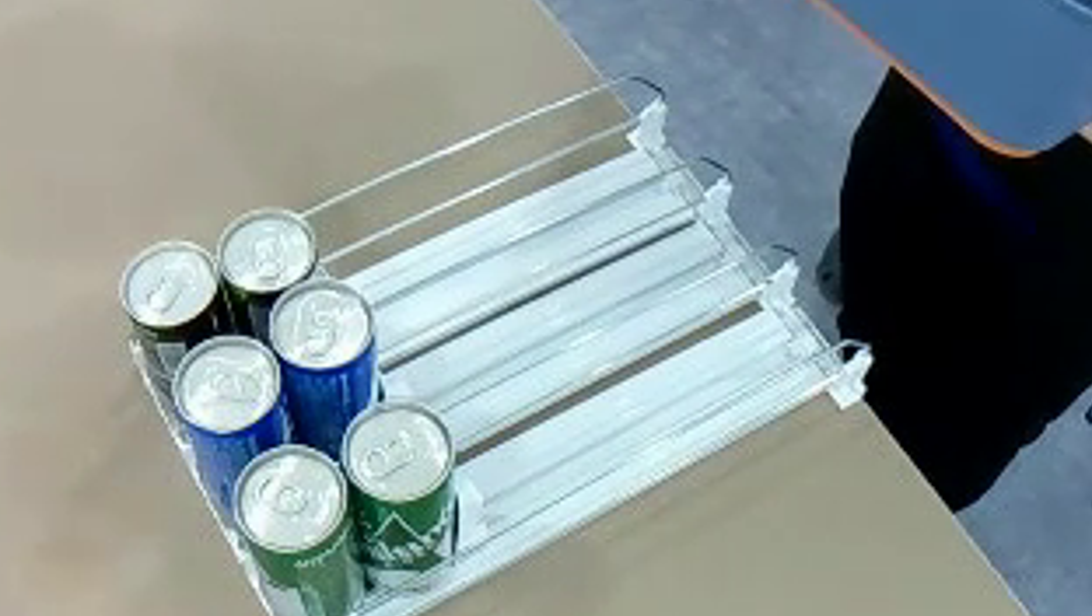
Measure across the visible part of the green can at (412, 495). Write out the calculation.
Actual span: about 4.6 cm
Edges: (355, 495), (453, 495)
Apparent span = 453 - 355 = 98 px
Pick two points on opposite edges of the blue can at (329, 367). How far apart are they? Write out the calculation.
Actual span: about 4.2 cm
Edges: (283, 371), (371, 365)
Apparent span = sqrt((371 - 283)^2 + (371 - 365)^2) = 88 px
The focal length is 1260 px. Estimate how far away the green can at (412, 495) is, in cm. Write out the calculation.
Distance from the camera = focal length * actual span / apparent span = 1260 * 4.6 / 98 = 59.1 cm
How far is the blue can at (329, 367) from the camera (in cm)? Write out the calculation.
Distance from the camera = focal length * actual span / apparent span = 1260 * 4.2 / 88 = 60.1 cm
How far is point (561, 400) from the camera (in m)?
0.746
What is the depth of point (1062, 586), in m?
1.804
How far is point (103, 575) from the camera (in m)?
0.649
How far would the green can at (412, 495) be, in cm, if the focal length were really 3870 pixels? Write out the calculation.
Distance from the camera = focal length * actual span / apparent span = 3870 * 4.6 / 98 = 181.7 cm
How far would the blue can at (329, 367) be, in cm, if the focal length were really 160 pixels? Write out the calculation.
Distance from the camera = focal length * actual span / apparent span = 160 * 4.2 / 88 = 7.6 cm
